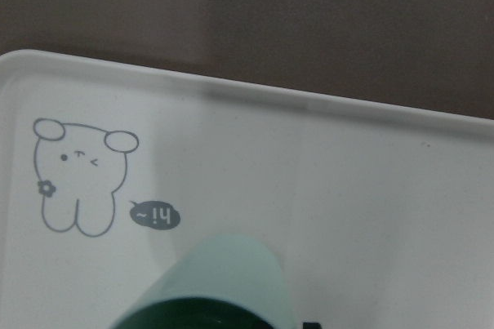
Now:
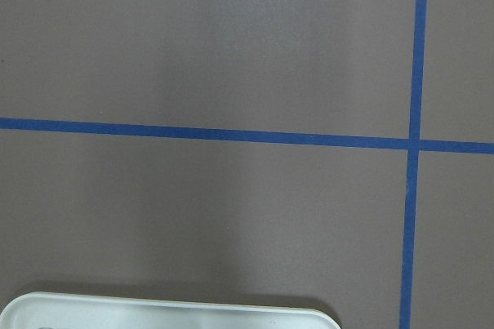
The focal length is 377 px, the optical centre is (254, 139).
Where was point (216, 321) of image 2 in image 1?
[328, 132]
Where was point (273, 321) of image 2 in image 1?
[426, 141]
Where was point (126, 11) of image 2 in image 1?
out of view
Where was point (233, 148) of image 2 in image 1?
out of view
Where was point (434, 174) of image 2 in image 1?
out of view
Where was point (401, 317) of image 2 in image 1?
out of view
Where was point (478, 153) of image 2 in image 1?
out of view
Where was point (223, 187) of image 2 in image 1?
out of view
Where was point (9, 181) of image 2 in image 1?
out of view
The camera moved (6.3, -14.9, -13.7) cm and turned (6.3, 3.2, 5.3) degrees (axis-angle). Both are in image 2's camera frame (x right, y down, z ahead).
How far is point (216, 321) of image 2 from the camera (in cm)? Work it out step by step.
Match in image 1: (328, 132)
Lens distortion: small
With the camera's turn undone = (328, 132) rotated by (-6.3, -3.2, -5.3) degrees = (308, 168)
Disparity in y = 168 - 321 = -153 px
Pixels from centre = 168 - 139 = 29 px
Depth = (focal length * move down - pixels from centre * move ahead) / disparity = (377 * (-14.9) - 29 * (-13.7)) / (-153) = (-5617.3 - (-397.3)) / (-153) = -5220 / (-153) = 34.1 cm
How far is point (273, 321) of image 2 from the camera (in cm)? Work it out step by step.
Match in image 1: (426, 141)
Lens distortion: small
With the camera's turn undone = (426, 141) rotated by (-6.3, -3.2, -5.3) degrees = (403, 167)
Disparity in y = 167 - 321 = -154 px
Pixels from centre = 167 - 139 = 28 px
Depth = (focal length * move down - pixels from centre * move ahead) / disparity = (377 * (-14.9) - 28 * (-13.7)) / (-154) = (-5617.3 - (-383.6)) / (-154) = -5233.7 / (-154) = 34.0 cm
